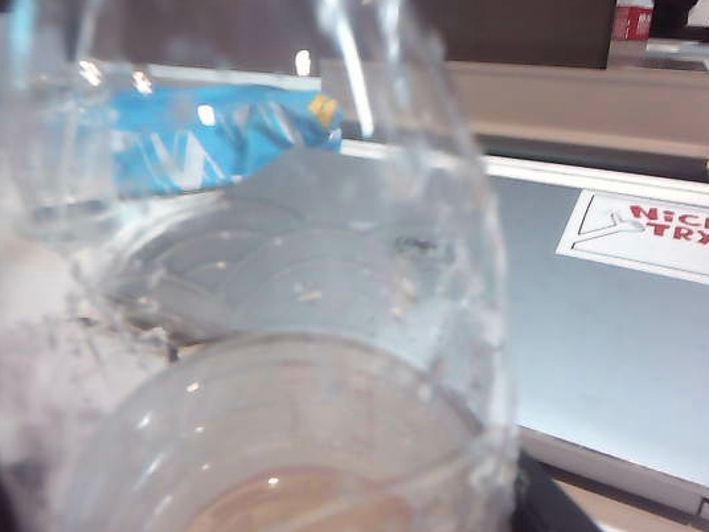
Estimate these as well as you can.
side shift to align with the laptop located at x=628, y=339 (centimetres; use signs: + is left) = -14.3
TCP to the laptop located at x=628, y=339 along tool axis (centimetres) = 14.0
